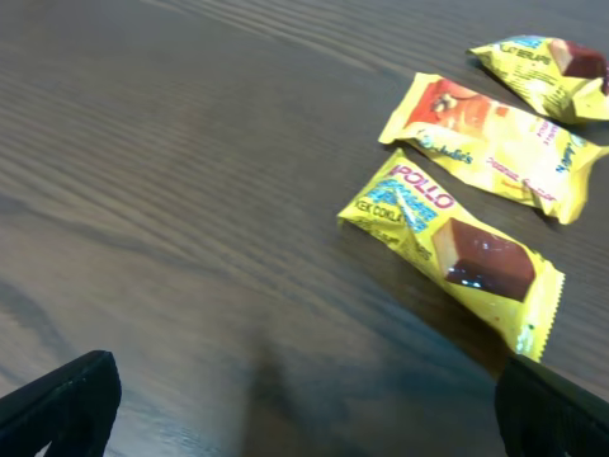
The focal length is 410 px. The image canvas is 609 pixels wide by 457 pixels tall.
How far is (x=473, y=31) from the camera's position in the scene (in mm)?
318

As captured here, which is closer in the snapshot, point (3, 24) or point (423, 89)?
point (423, 89)

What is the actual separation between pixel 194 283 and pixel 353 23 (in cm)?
23.6

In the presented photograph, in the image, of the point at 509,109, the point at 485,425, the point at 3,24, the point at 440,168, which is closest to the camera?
the point at 485,425

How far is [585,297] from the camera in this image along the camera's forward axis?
0.671 ft

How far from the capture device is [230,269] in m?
0.205

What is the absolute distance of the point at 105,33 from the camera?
0.976ft

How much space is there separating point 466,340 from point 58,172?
23.4cm

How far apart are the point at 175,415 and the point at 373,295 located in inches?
4.05

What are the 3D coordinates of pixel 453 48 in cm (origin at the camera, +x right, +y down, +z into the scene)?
(11.1, -13.4, 30.6)

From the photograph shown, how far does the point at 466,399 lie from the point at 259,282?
0.349 feet

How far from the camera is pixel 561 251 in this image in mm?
218

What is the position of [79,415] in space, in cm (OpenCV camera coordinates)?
(-4.4, 3.7, 8.1)

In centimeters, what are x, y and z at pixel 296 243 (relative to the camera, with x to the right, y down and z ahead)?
(-0.4, 0.8, 21.4)

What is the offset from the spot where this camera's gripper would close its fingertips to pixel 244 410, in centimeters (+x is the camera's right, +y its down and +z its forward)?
(-2.4, 4.3, 7.7)

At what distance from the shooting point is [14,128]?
24.8 cm

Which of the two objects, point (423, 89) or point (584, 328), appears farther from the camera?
point (423, 89)

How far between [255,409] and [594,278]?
0.594 feet

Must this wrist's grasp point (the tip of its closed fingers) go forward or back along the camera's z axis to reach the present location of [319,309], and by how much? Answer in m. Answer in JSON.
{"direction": "forward", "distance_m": 0.101}

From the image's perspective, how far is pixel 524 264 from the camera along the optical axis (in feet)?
0.612

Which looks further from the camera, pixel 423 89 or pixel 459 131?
pixel 423 89

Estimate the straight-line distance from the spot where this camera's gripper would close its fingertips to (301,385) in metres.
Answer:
0.090

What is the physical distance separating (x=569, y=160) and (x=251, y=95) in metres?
0.188

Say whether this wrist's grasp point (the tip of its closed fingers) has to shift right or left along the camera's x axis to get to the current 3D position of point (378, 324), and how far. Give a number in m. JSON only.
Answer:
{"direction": "right", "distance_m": 0.036}

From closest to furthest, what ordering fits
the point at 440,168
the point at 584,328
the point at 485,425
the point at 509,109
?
the point at 485,425 → the point at 584,328 → the point at 509,109 → the point at 440,168

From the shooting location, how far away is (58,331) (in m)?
0.186

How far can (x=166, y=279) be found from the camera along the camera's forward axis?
0.660ft
